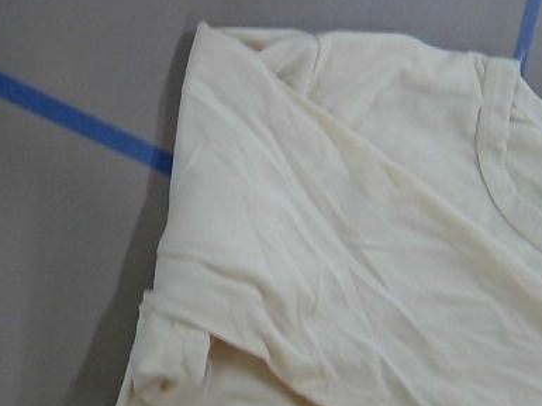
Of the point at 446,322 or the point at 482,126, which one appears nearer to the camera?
the point at 446,322

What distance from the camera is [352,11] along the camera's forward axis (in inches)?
14.05

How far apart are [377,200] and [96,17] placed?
16.5 cm

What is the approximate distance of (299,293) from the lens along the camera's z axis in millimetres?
307

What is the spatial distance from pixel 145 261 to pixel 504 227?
203 mm

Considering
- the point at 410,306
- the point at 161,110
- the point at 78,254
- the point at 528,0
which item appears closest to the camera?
the point at 78,254

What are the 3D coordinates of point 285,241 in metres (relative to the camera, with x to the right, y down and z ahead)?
(0.006, 0.018, 0.312)

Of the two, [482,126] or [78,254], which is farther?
[482,126]

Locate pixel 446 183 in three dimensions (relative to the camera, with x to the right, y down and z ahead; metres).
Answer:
(0.094, -0.011, 0.364)

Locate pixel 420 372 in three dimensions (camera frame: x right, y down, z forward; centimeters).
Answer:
(7.2, 8.3, 33.5)

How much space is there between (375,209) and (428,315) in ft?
0.197

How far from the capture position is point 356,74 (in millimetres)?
351

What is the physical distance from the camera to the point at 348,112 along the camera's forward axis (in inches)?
13.58

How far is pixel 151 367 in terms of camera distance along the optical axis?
272mm

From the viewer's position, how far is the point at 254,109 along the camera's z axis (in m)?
0.310

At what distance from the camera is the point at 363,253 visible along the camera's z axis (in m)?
0.335

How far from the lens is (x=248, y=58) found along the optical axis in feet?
1.016

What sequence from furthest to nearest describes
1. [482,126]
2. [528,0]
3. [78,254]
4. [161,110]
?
1. [528,0]
2. [482,126]
3. [161,110]
4. [78,254]

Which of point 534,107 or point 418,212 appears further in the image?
point 534,107

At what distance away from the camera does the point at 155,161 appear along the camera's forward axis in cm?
30.1

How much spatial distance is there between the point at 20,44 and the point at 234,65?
0.098 metres

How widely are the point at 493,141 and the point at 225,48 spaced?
17.2 centimetres

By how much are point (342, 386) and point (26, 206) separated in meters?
0.166
